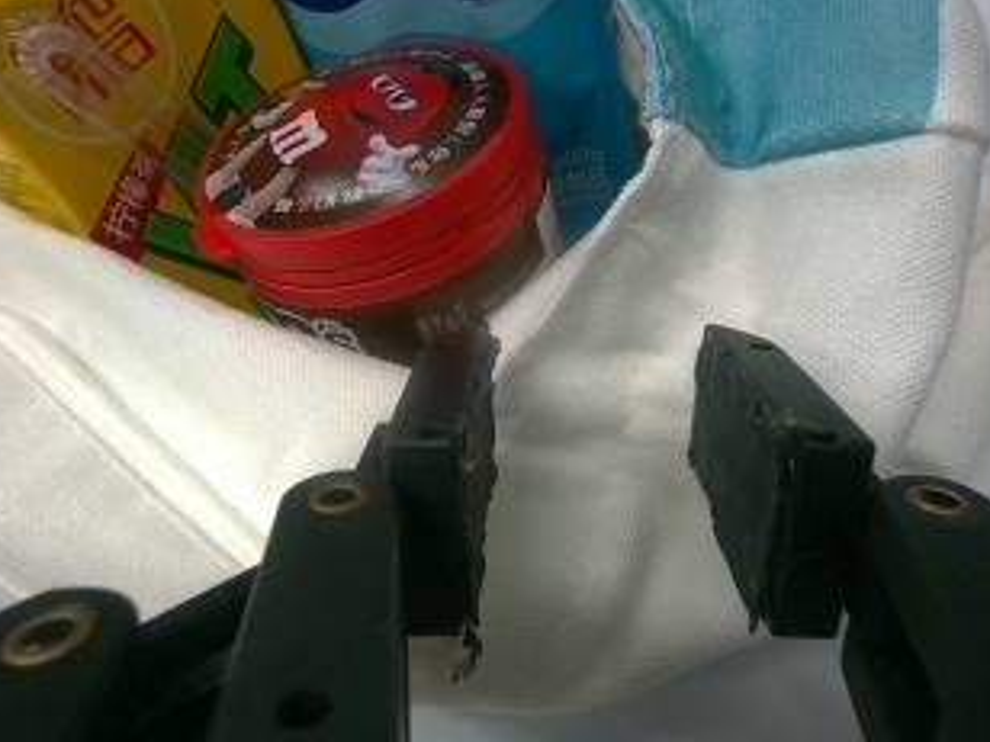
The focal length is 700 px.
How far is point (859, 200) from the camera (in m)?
0.100
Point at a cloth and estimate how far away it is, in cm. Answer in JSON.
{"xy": [94, 419], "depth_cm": 10.9}
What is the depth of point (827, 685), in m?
0.123
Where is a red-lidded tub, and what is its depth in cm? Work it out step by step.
Position in the image: (374, 200)
Opposite edges: (248, 279), (527, 121)
Size in pixels = sqrt((527 - 248)**2 + (279 - 121)**2) = 321 px
Physical size ~ 5.7 cm
Depth = focal length * physical size / size in pixels = 700 * 5.7 / 321 = 12.4 cm
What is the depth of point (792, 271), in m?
0.102
